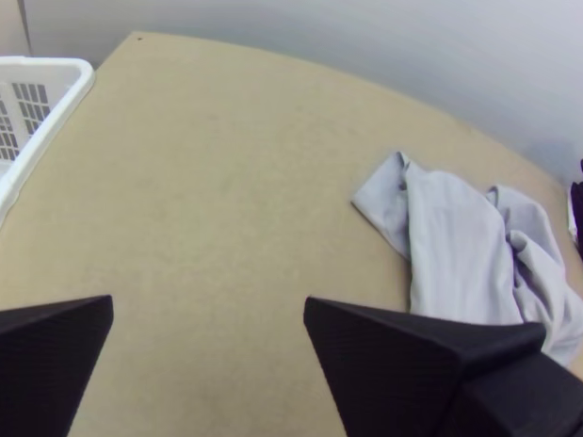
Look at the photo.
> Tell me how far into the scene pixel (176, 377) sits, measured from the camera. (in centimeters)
20.4 centimeters
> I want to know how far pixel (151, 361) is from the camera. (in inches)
8.1 inches
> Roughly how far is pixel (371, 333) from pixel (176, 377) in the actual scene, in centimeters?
18.4 centimeters
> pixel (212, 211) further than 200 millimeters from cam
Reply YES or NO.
YES
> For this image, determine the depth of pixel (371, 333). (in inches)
3.0 inches
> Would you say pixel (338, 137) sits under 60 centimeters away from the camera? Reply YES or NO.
YES
